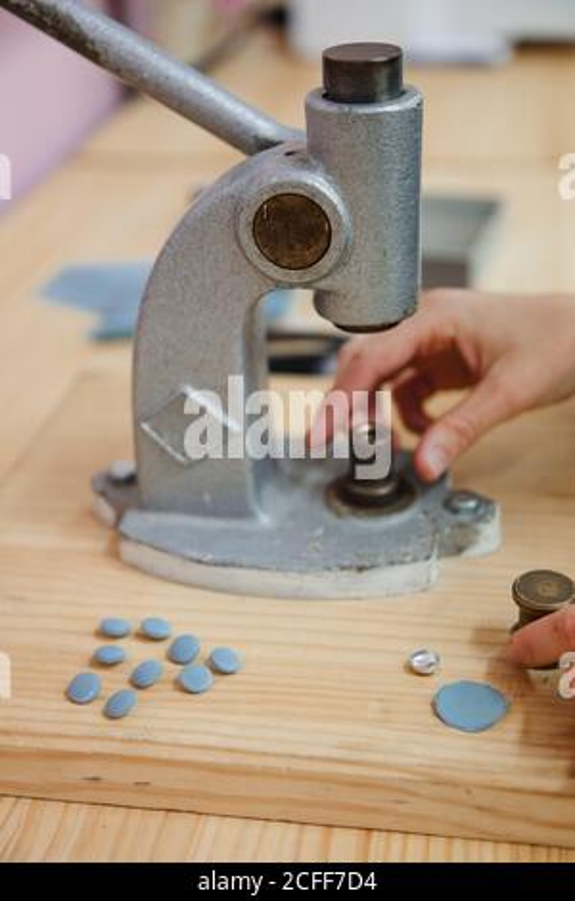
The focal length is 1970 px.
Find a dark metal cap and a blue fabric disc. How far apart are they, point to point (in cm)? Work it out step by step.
Dark metal cap: pixel (363, 73), depth ≈ 66.5 cm
Blue fabric disc: pixel (470, 706), depth ≈ 67.8 cm
Offset in the image plane ≈ 21.9 cm
Depth offset = 67.8 − 66.5 = 1.3 cm
Total distance = √(offset in the image plane² + depth offset²) = √(21.9² + 1.3²) = 21.9 cm
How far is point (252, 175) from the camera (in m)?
0.69
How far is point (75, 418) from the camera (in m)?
0.87
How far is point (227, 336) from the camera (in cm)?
73.1
